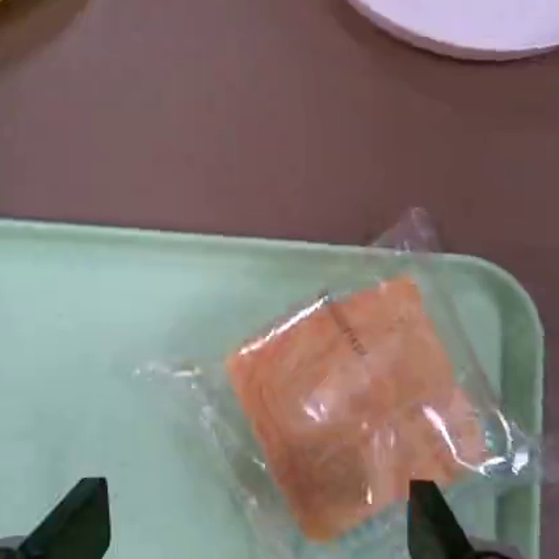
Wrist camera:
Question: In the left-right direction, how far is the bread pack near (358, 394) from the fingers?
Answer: 3.2 centimeters to the right

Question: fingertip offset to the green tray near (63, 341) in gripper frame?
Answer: 9.0 centimeters to the left, 3.4 centimeters up and 6.6 centimeters forward

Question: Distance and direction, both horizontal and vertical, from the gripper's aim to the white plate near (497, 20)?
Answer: 10.1 centimeters to the right and 17.6 centimeters up

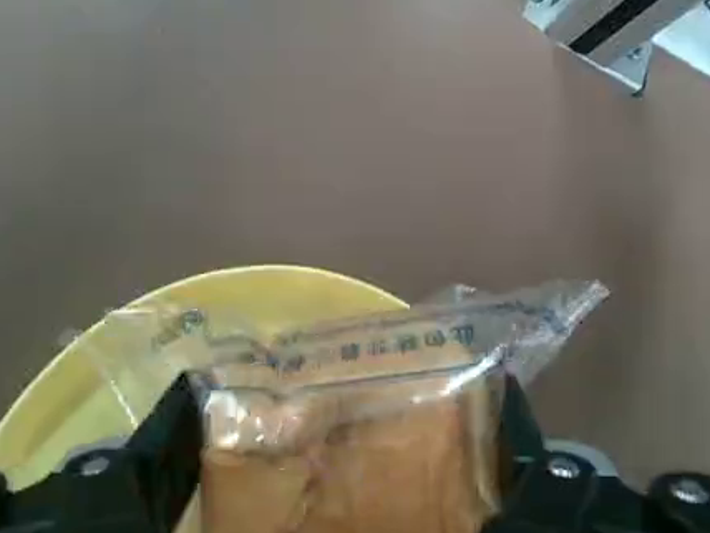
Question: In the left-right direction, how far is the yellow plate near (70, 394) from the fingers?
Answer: 9.4 centimeters to the left

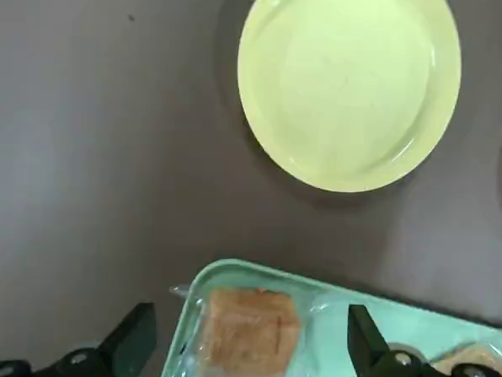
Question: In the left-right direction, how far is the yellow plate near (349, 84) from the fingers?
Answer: 7.0 centimeters to the right

